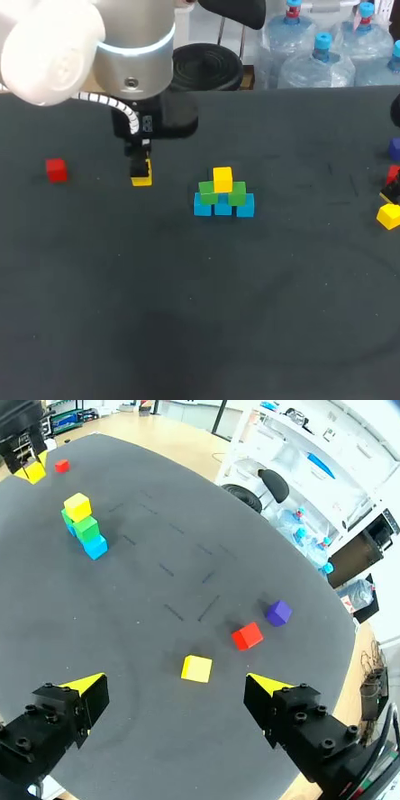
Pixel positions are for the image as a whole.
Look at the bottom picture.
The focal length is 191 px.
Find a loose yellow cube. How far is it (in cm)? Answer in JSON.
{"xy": [195, 667], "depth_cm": 23.2}
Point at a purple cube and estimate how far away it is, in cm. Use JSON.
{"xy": [277, 614], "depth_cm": 28.4}
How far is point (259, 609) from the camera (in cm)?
31.6
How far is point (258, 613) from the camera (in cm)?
31.2
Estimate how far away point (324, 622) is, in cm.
34.5
